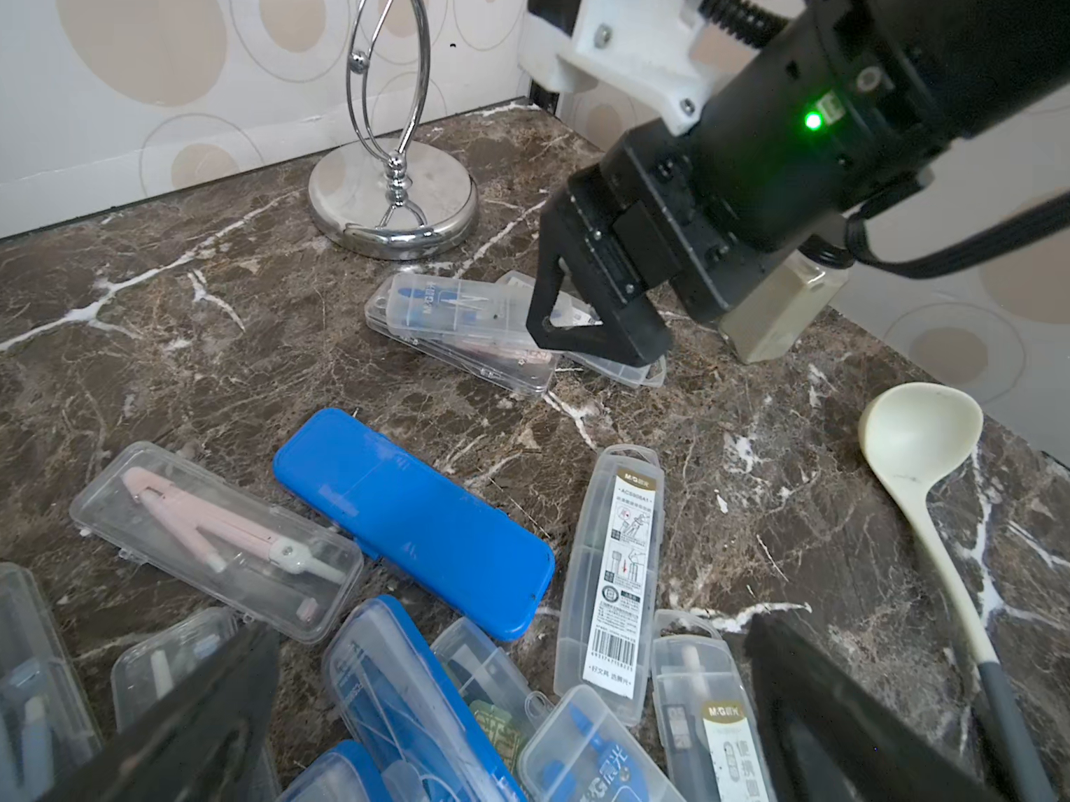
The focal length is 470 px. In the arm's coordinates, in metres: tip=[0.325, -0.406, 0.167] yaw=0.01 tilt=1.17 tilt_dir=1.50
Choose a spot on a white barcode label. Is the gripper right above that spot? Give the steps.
White barcode label: pixel (616, 573)
Going straight down, the gripper lands at: (462, 718)
Error right in the image: about 0.079 m
Error up in the image: about 0.062 m
Image right, in the arm's axes = (cos(yaw), sin(yaw)) = (cos(0.01), sin(0.01)) = (1.000, 0.010)
Image up, in the arm's axes = (-sin(yaw), cos(yaw)) = (-0.010, 1.000)
Move = error right * image right + error up * image up = 0.079 * (1.000, 0.010) + 0.062 * (-0.010, 1.000) = (0.078, 0.063) m
New position = tip + move = (0.325, -0.406) + (0.078, 0.063) = (0.403, -0.343) m
Distance to move = sqrt(0.078^2 + 0.063^2) = 0.100 m
Lined up (within 0.02 m)? 0.100 >= 0.02, so no
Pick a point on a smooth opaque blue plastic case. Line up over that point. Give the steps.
Smooth opaque blue plastic case: pixel (413, 523)
Going straight down, the gripper lands at: (462, 718)
Error right in the image: about -0.028 m
Error up in the image: about 0.081 m
Image right, in the arm's axes = (cos(yaw), sin(yaw)) = (cos(0.01), sin(0.01)) = (1.000, 0.010)
Image up, in the arm's axes = (-sin(yaw), cos(yaw)) = (-0.010, 1.000)
Move = error right * image right + error up * image up = -0.028 * (1.000, 0.010) + 0.081 * (-0.010, 1.000) = (-0.029, 0.081) m
New position = tip + move = (0.325, -0.406) + (-0.029, 0.081) = (0.296, -0.325) m
Distance to move = sqrt((-0.029)^2 + 0.081^2) = 0.086 m
Lined up to begin with (within 0.02 m)? 0.086 >= 0.02, so no
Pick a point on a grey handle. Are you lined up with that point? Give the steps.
Grey handle: pixel (1012, 730)
Going straight down, the gripper lands at: (462, 718)
Error right in the image: about 0.278 m
Error up in the image: about 0.001 m
Image right, in the arm's axes = (cos(yaw), sin(yaw)) = (cos(0.01), sin(0.01)) = (1.000, 0.010)
Image up, in the arm's axes = (-sin(yaw), cos(yaw)) = (-0.010, 1.000)
Move = error right * image right + error up * image up = 0.278 * (1.000, 0.010) + 0.001 * (-0.010, 1.000) = (0.278, 0.004) m
New position = tip + move = (0.325, -0.406) + (0.278, 0.004) = (0.603, -0.402) m
Distance to move = sqrt(0.278^2 + 0.004^2) = 0.278 m
Lined up (within 0.02 m)? 0.278 >= 0.02, so no
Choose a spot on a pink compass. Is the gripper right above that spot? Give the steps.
Pink compass: pixel (235, 526)
Going straight down, the gripper lands at: (462, 718)
Error right in the image: about -0.114 m
Error up in the image: about 0.076 m
Image right, in the arm's axes = (cos(yaw), sin(yaw)) = (cos(0.01), sin(0.01)) = (1.000, 0.010)
Image up, in the arm's axes = (-sin(yaw), cos(yaw)) = (-0.010, 1.000)
Move = error right * image right + error up * image up = -0.114 * (1.000, 0.010) + 0.076 * (-0.010, 1.000) = (-0.115, 0.075) m
New position = tip + move = (0.325, -0.406) + (-0.115, 0.075) = (0.210, -0.331) m
Distance to move = sqrt((-0.115)^2 + 0.075^2) = 0.137 m
Lined up (within 0.02 m)? 0.137 >= 0.02, so no
